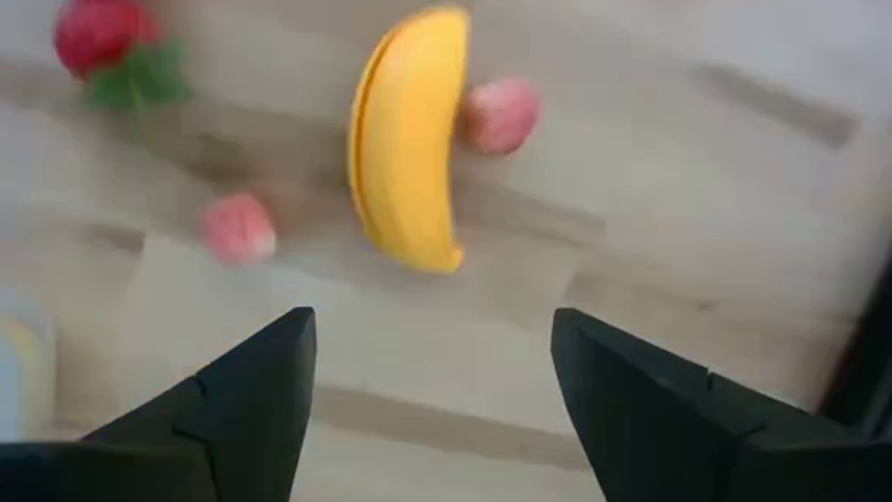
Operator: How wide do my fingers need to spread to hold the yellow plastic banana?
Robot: 1.4 in
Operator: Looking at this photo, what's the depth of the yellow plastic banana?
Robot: 6.9 in
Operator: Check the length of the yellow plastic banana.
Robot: 3.4 in
